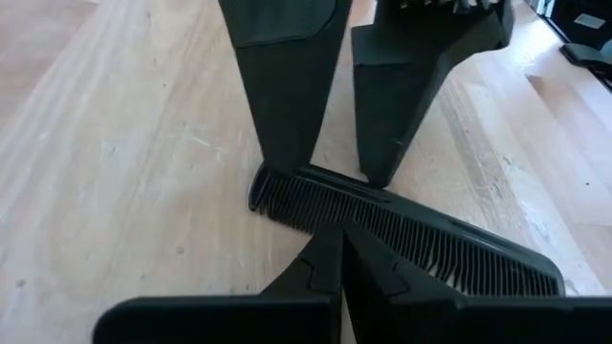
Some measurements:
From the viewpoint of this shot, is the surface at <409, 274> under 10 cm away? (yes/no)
yes
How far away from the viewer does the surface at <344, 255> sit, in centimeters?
8.7 cm
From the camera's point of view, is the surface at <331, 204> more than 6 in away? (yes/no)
no
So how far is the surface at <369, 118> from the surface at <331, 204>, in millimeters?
37 mm
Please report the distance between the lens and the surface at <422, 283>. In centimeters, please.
6.3 cm
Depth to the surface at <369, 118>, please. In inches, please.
4.7 in
